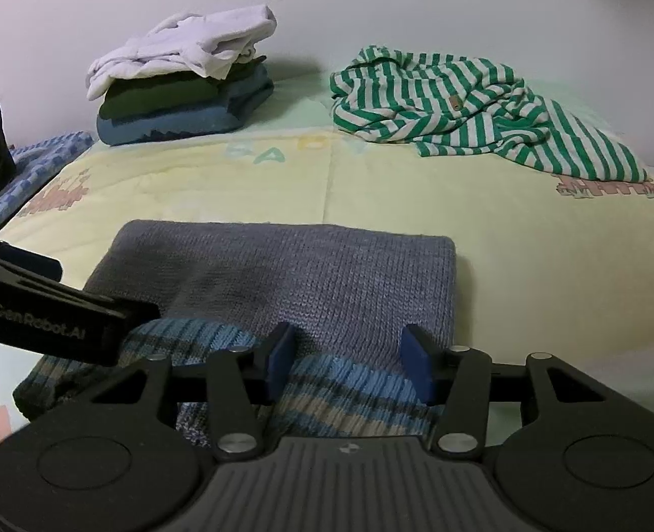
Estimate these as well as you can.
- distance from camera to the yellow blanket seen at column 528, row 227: 248 mm.
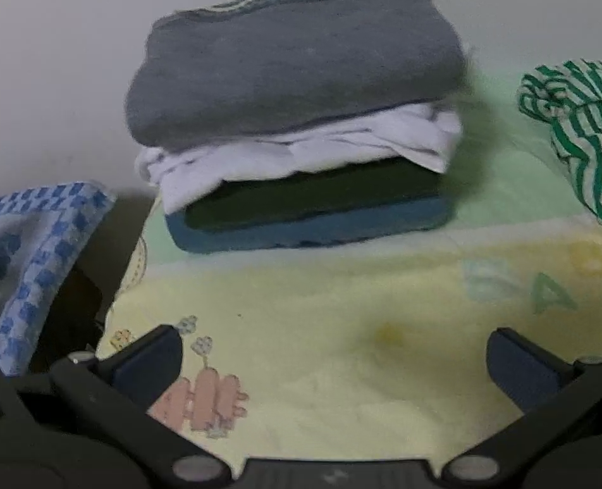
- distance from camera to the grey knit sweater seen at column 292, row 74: 259 mm.
